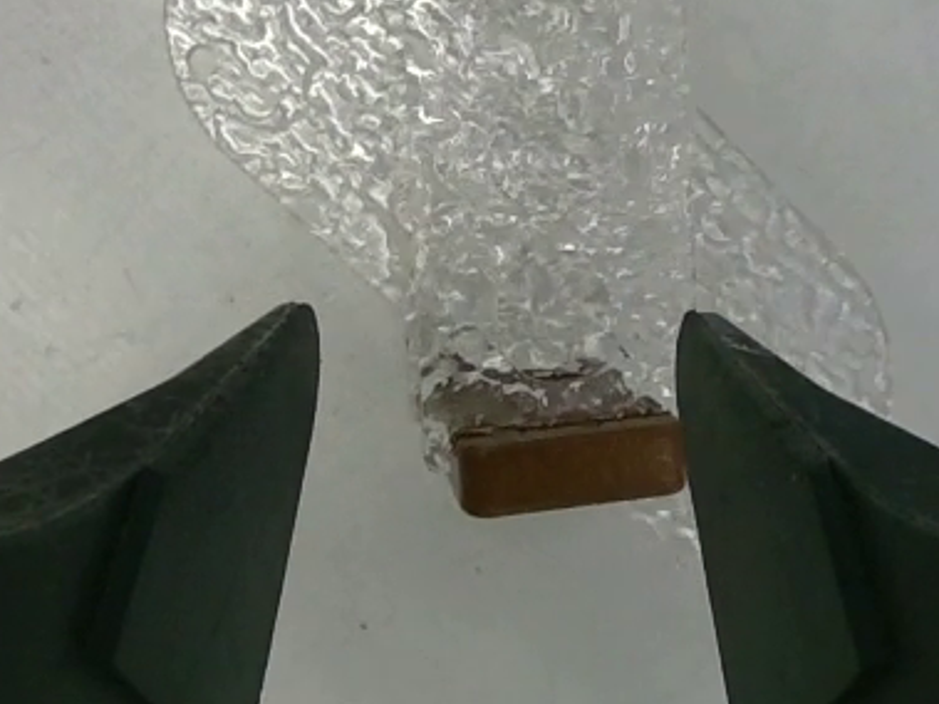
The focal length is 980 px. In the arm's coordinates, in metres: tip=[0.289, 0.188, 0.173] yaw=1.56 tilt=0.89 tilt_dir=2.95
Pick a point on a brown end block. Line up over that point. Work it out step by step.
Brown end block: pixel (509, 472)
Spot straight below the gripper: (390, 270)
Error right in the picture: about 0.021 m
Error up in the picture: about -0.045 m
Picture right, in the arm's axes = (cos(yaw), sin(yaw)) = (cos(1.56), sin(1.56)) = (0.011, 1.000)
Picture up, in the arm's axes = (-sin(yaw), cos(yaw)) = (-1.000, 0.011)
Move = error right * picture right + error up * picture up = 0.021 * (0.011, 1.000) + (-0.045) * (-1.000, 0.011) = (0.045, 0.021) m
Target = tip + move = (0.289, 0.188) + (0.045, 0.021) = (0.334, 0.209) m
Length of the move = sqrt(0.045^2 + 0.021^2) = 0.050 m
Lined up to begin with (within 0.02 m)? 0.050 >= 0.02, so no
